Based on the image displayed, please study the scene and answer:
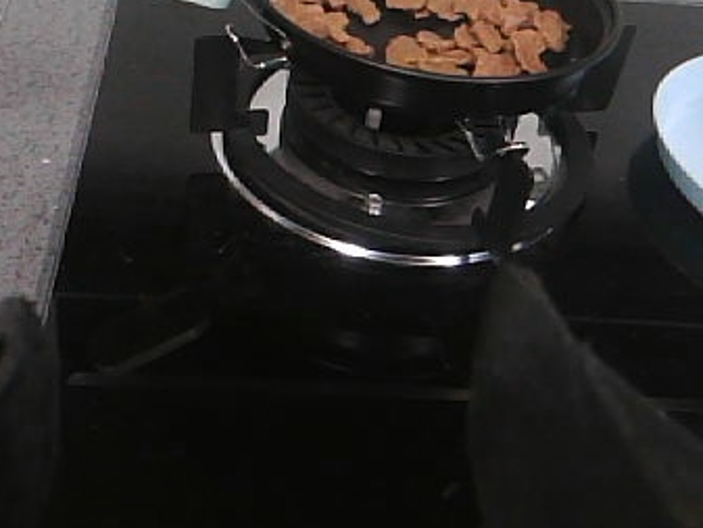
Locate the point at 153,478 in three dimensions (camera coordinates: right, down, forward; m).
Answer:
(-0.065, 0.070, 0.344)

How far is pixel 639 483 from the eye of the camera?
88 millimetres

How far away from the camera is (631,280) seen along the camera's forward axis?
0.45 m

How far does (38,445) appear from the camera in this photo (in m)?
0.11

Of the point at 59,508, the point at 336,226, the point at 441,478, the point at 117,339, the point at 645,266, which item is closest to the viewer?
the point at 59,508

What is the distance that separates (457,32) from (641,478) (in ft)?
1.25

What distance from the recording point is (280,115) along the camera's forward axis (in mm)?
465

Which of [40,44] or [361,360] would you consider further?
[40,44]

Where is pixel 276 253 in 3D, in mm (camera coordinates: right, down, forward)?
(-32, -4, 430)

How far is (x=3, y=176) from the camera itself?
0.45 meters

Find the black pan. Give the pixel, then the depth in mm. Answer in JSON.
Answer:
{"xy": [568, 67], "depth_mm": 400}

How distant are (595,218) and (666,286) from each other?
4.7 centimetres

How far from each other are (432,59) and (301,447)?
175 mm

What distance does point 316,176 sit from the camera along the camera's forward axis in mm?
449

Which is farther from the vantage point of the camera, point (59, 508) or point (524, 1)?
point (524, 1)

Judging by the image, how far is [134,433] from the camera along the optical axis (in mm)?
355

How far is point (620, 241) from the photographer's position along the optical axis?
0.47 metres
